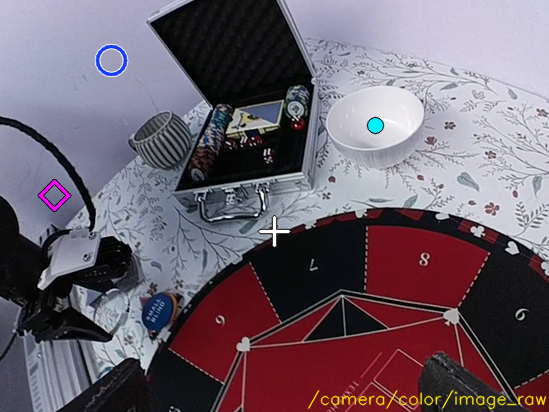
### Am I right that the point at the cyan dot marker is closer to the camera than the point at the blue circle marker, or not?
Yes

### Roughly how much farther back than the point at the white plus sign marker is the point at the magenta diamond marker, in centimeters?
25.0

